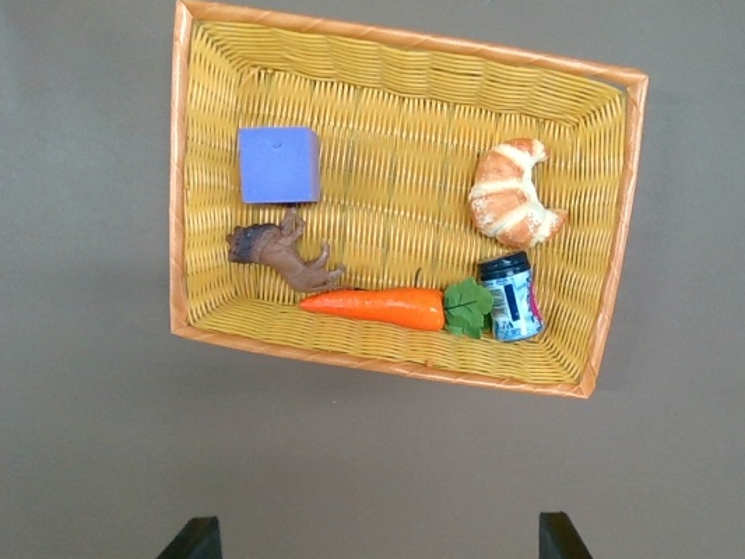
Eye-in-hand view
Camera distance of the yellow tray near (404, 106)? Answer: 50.3 centimetres
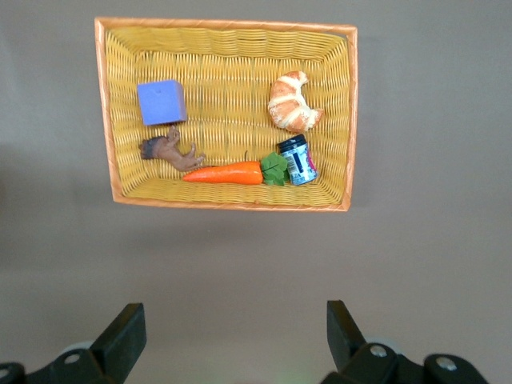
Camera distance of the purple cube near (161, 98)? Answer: 47.6 centimetres
